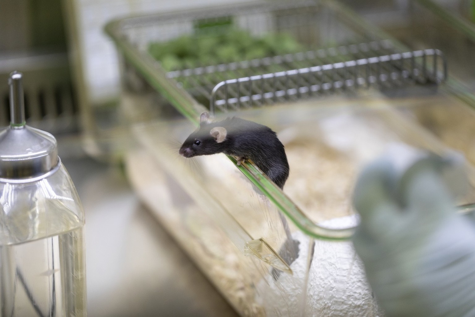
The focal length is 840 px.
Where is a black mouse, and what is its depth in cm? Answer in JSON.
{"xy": [239, 144], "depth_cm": 52.6}
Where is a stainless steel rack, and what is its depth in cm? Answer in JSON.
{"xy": [326, 76], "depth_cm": 68.8}
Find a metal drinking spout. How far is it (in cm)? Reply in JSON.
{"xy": [16, 100], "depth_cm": 50.8}
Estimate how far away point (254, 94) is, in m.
0.642
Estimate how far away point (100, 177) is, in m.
0.809
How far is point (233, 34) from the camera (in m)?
0.819
